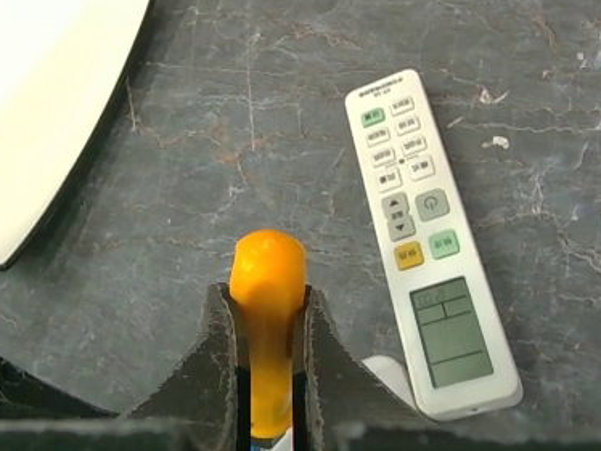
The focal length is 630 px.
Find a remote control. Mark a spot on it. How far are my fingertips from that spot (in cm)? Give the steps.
Where the fingertips would meet: pixel (273, 304), depth ≈ 14.9 cm
Remote control: pixel (463, 371), depth ≈ 21.6 cm
Ahead = object depth − fingertip depth = 21.6 − 14.9 = 6.7 cm
Right of the fingertips ≈ 6.4 cm
Down from the fingertips ≈ 3.2 cm
Total distance = √(ahead² + right² + down²) = √(6.7² + 6.4² + 3.2²) = 9.8 cm
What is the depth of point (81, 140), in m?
0.36
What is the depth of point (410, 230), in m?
0.25
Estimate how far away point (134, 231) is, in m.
0.34
